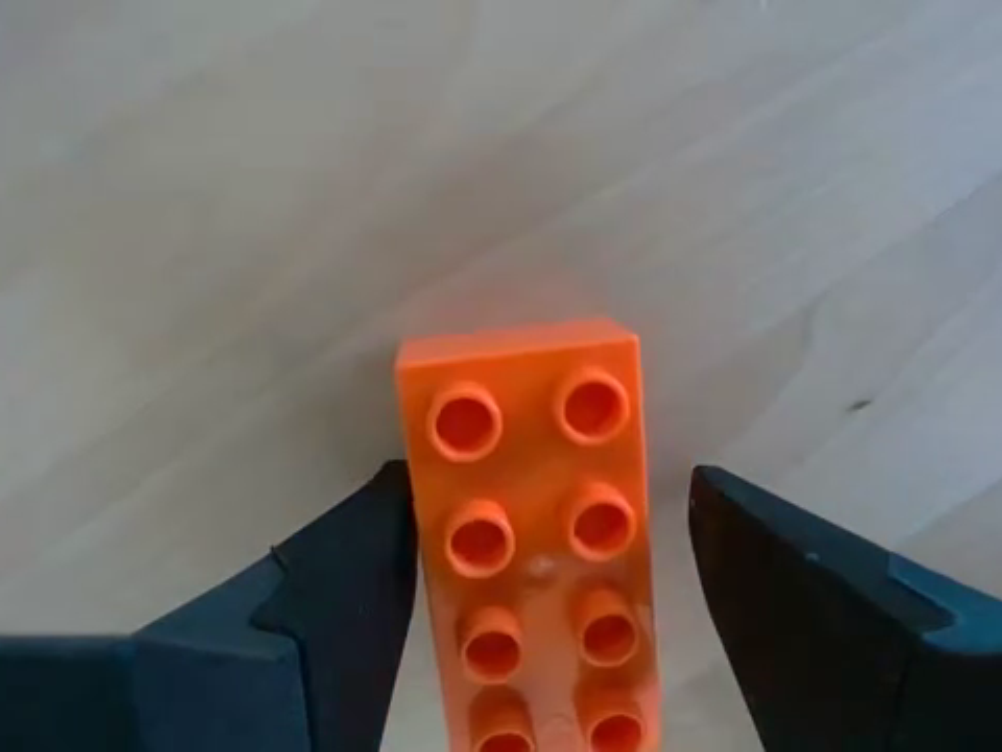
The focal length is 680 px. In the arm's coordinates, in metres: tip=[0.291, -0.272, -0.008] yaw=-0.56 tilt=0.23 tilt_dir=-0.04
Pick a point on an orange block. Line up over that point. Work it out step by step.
Orange block: pixel (522, 395)
Going straight down, the gripper lands at: (542, 502)
Offset right in the picture ≈ -0.008 m
Offset up in the picture ≈ 0.022 m
Picture right, in the arm's axes = (cos(yaw), sin(yaw)) = (cos(-0.56), sin(-0.56)) = (0.847, -0.531)
Picture up, in the arm's axes = (-sin(yaw), cos(yaw)) = (0.531, 0.847)
Move = offset right * picture right + offset up * picture up = -0.008 * (0.847, -0.531) + 0.022 * (0.531, 0.847) = (0.005, 0.023) m
Target = tip + move = (0.291, -0.272) + (0.005, 0.023) = (0.296, -0.249) m
Length of the move = sqrt(0.005^2 + 0.023^2) = 0.024 m
Lined up already (within 0.02 m)? 0.024 >= 0.02, so no
